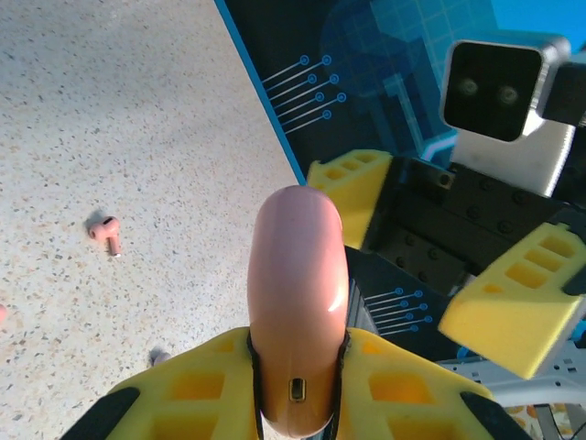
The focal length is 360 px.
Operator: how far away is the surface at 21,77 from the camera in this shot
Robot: Close to 262 mm.
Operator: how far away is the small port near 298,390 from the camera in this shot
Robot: Close to 72 mm.
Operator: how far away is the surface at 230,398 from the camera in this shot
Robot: Close to 63 mm.
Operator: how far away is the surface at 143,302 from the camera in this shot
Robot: Close to 298 mm.
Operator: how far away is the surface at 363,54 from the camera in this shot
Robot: Close to 646 mm.
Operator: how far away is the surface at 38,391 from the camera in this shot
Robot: Close to 213 mm.
